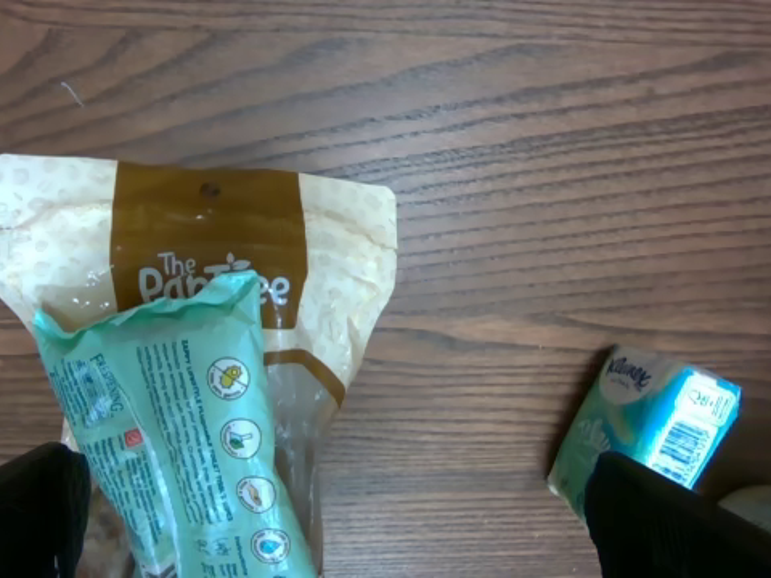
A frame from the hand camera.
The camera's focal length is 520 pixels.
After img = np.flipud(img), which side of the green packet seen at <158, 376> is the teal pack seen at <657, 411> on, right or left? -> right
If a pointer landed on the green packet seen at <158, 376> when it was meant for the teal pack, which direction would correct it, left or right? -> right
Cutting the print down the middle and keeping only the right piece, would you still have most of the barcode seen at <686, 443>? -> yes
